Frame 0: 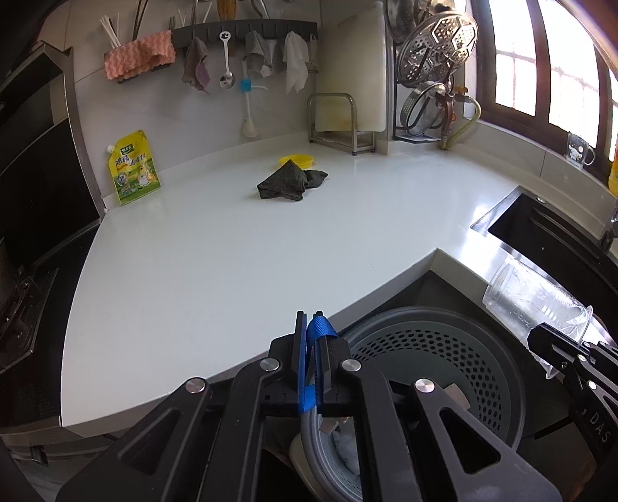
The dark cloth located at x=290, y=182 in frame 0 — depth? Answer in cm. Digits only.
37.7
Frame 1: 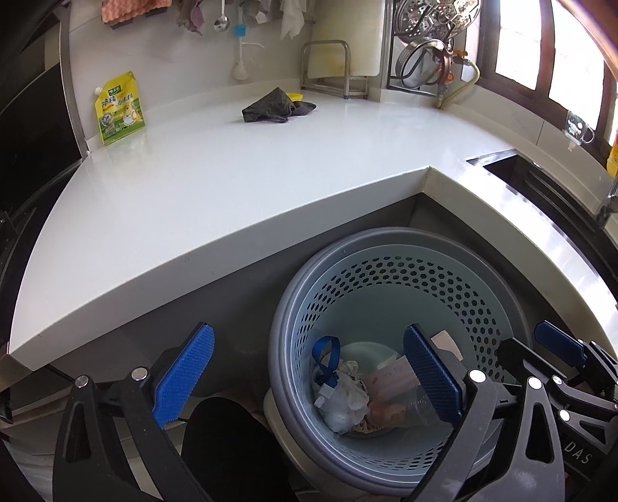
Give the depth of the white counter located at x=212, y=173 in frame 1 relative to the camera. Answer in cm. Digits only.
20.6
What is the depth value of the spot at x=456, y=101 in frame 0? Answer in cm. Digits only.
53.3
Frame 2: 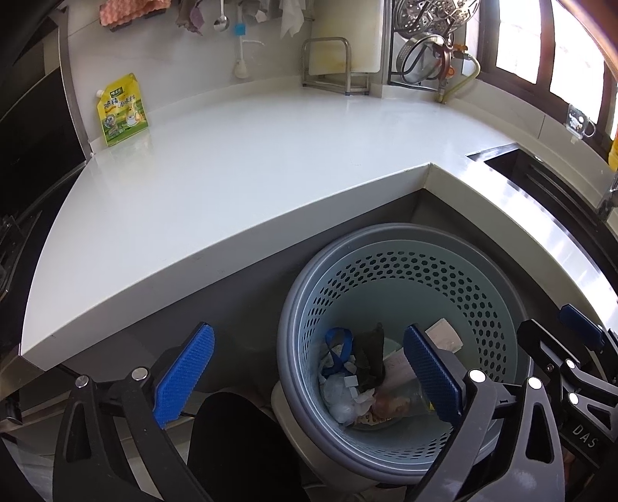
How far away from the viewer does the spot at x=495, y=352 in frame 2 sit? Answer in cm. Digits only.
20.4
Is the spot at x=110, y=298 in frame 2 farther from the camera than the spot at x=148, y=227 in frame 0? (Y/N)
N
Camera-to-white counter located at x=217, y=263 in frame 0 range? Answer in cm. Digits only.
26.7
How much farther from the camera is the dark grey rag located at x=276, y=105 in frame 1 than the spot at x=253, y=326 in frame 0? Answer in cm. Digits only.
11.8
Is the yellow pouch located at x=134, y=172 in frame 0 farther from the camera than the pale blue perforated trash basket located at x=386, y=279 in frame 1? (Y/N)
Y
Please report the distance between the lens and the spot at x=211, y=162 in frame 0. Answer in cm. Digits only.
58.6
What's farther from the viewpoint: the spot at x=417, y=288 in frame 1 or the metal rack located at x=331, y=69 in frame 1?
metal rack located at x=331, y=69 in frame 1
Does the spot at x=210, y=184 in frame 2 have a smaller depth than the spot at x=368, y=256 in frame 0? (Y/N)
Y
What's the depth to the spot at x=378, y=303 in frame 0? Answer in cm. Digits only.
24.6
